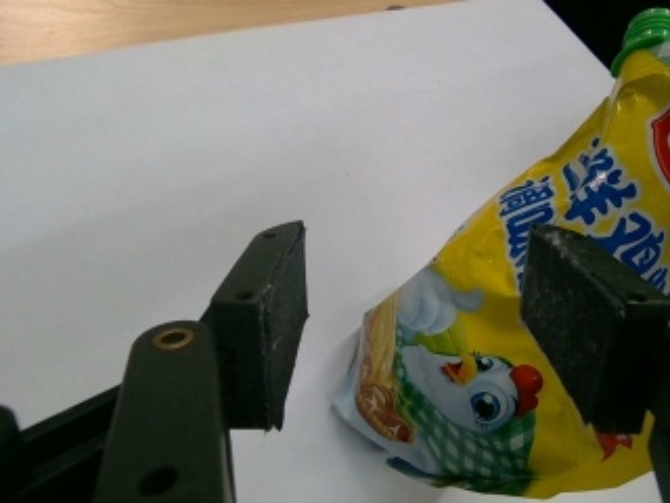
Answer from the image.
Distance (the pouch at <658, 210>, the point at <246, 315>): 4.9 in
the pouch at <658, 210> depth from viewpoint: 5.0 in
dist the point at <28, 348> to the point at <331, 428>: 5.2 in
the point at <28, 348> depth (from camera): 7.6 in
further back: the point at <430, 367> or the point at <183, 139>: the point at <183, 139>
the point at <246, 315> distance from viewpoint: 2.9 in
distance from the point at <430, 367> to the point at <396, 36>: 12.8 in
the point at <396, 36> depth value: 15.6 in
